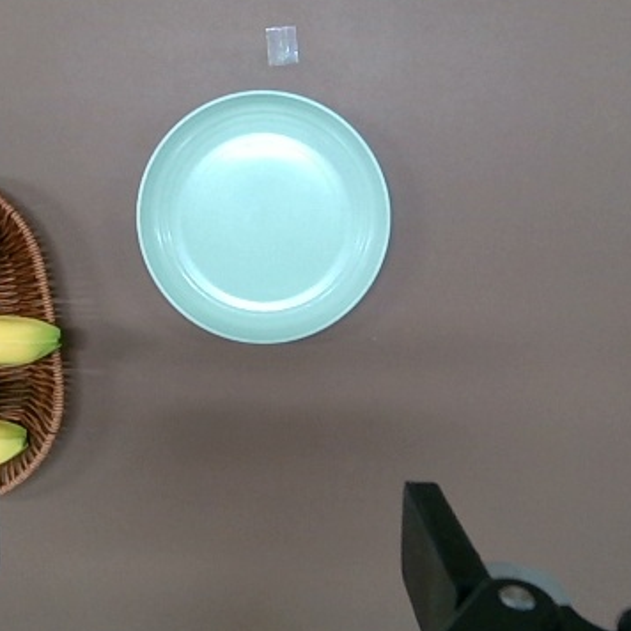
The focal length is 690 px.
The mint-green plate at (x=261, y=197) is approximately 19.7 centimeters in width.
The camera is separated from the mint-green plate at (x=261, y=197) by 55.5 centimeters.
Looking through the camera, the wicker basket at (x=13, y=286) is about 57.1 centimeters away.
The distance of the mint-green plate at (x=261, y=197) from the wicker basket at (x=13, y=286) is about 21.9 centimeters.
